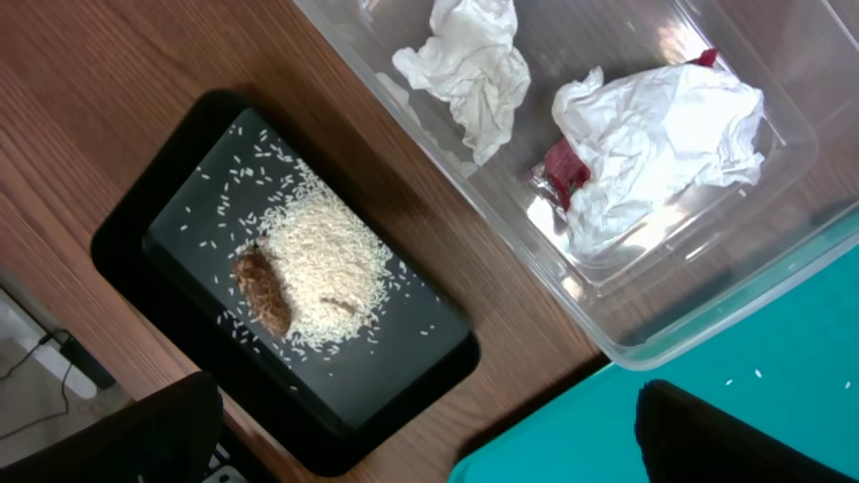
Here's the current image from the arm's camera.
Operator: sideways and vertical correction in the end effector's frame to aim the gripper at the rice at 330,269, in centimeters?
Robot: left by 8.0 centimeters and down by 10.0 centimeters
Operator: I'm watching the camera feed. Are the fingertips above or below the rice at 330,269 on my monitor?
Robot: below
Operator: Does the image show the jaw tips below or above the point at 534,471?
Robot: above
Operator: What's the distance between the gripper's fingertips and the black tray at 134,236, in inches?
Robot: 14.2 inches
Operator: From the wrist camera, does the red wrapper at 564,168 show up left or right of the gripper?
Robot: right
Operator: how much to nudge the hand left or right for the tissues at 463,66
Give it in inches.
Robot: right by 0.8 inches
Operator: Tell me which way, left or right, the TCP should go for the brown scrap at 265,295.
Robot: left
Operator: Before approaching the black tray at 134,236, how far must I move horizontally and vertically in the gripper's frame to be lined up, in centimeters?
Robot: left by 24.6 centimeters and down by 8.1 centimeters
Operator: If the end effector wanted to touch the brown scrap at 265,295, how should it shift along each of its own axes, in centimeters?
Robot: left by 13.2 centimeters, down by 11.7 centimeters and forward by 22.0 centimeters
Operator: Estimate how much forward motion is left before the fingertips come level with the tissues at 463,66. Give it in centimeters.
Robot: 23.3 centimeters
